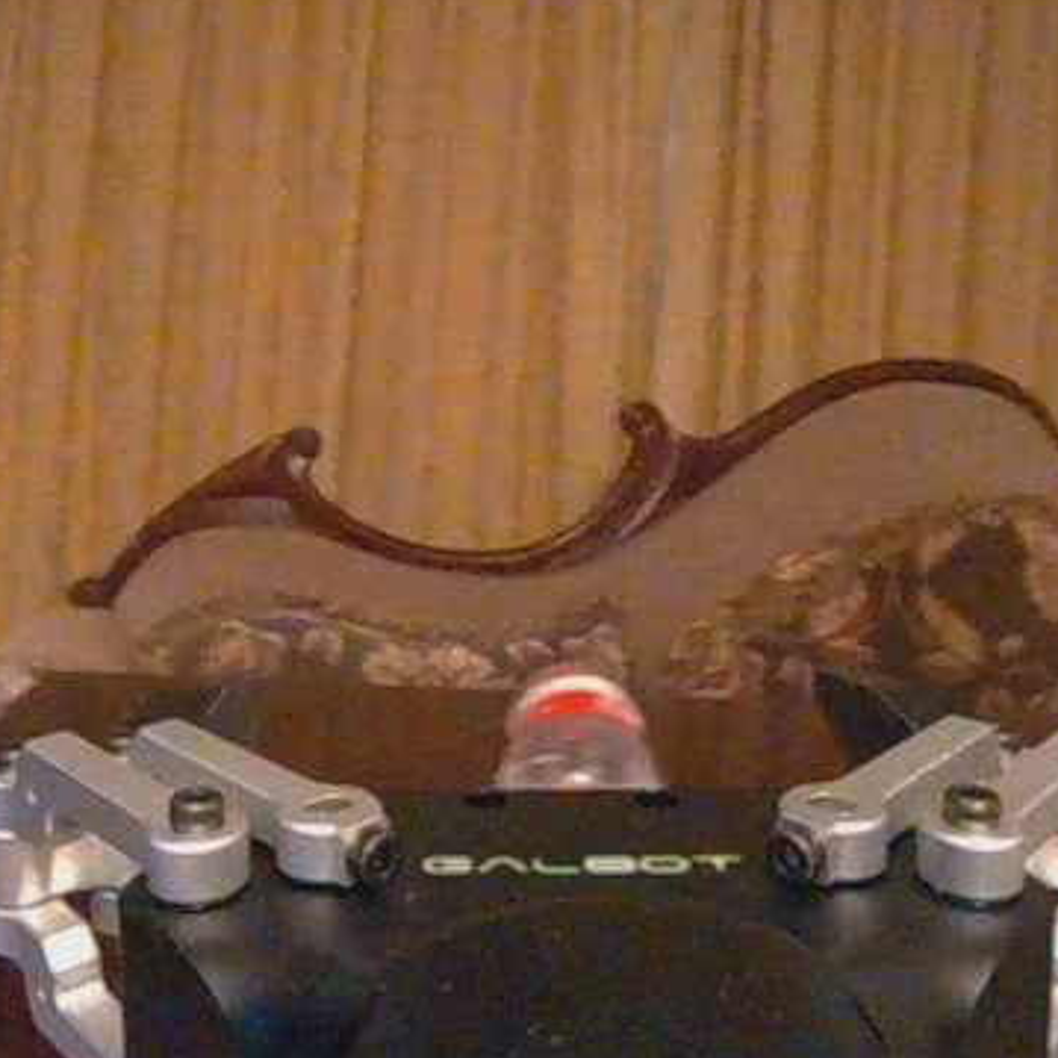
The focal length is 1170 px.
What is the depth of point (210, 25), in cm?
231.7
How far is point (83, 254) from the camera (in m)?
2.315
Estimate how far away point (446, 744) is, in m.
0.609
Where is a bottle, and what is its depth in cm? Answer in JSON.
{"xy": [573, 735], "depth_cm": 48.0}
